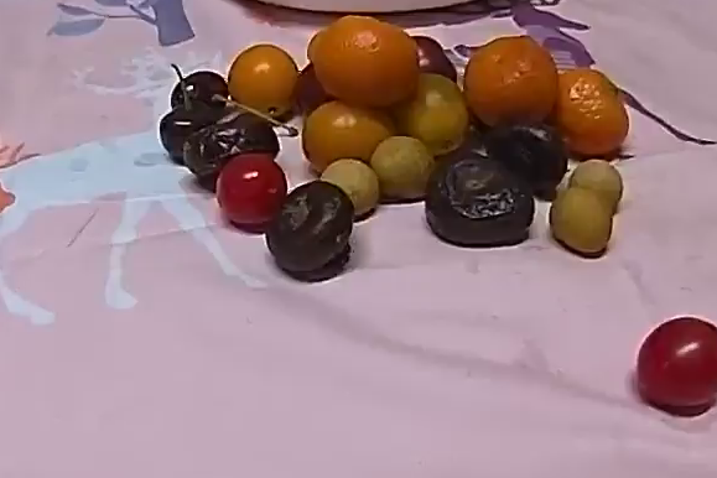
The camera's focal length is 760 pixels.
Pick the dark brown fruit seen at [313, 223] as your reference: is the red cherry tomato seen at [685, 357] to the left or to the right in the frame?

right

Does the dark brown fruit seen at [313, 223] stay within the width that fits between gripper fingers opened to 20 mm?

no

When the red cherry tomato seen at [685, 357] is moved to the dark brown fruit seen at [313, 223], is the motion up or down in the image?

up

